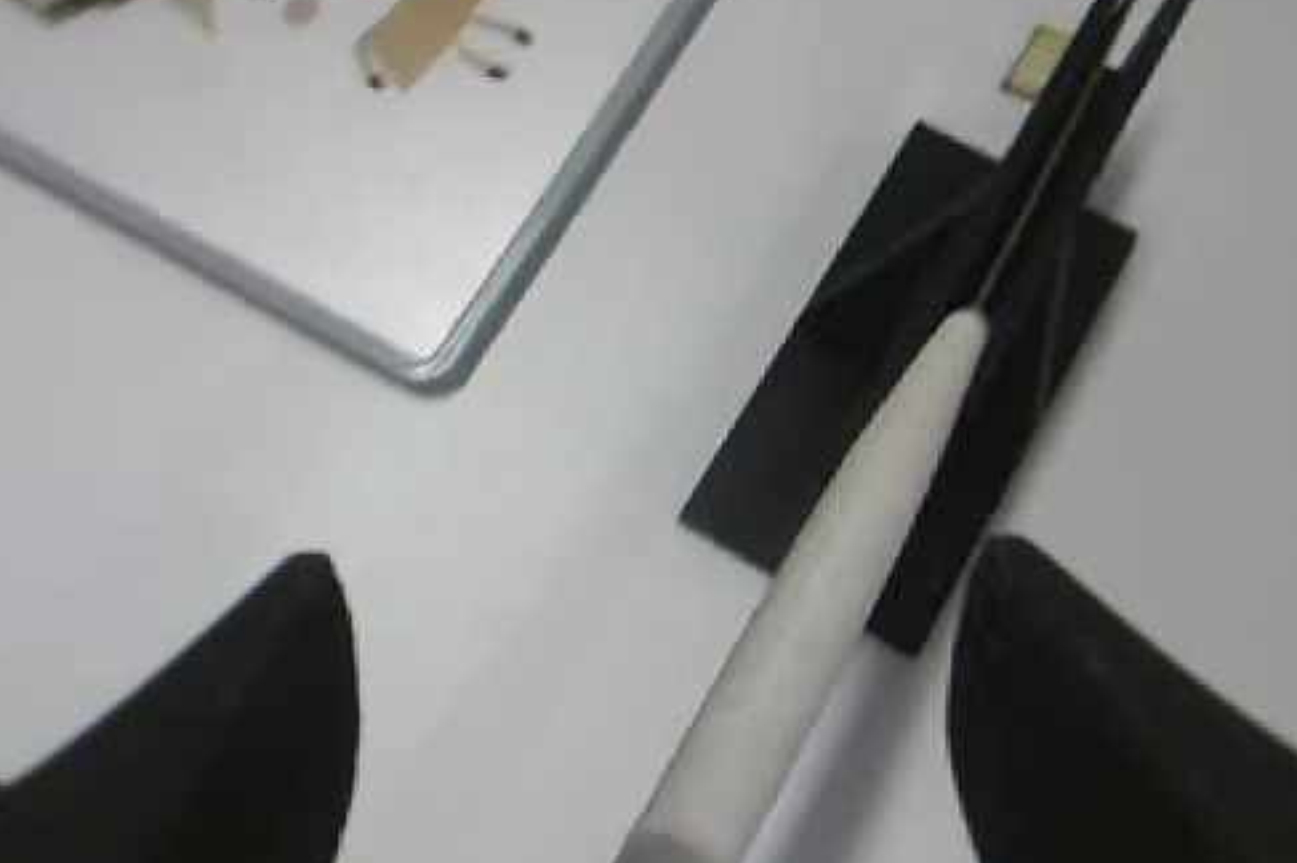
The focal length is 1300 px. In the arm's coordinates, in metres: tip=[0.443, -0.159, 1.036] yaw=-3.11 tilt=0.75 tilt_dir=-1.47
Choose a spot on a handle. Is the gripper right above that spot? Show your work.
Handle: at (680, 856)
Where the gripper would land: (696, 728)
Offset right in the image ≈ -0.003 m
Offset up in the image ≈ -0.021 m
Image right, in the arm's axes = (cos(yaw), sin(yaw)) = (cos(-3.11), sin(-3.11)) = (-1.000, -0.032)
Image up, in the arm's axes = (-sin(yaw), cos(yaw)) = (0.032, -1.000)
Move = offset right × image right + offset up × image up = -0.003 × (-1.000, -0.032) + (-0.021) × (0.032, -1.000) = (0.002, 0.021) m
New position = tip + move = (0.443, -0.159) + (0.002, 0.021) = (0.445, -0.138) m
Length of the move = √(0.002² + 0.021²) = 0.021 m
Lined up (within 0.02 m)? 0.021 ≥ 0.02, so no
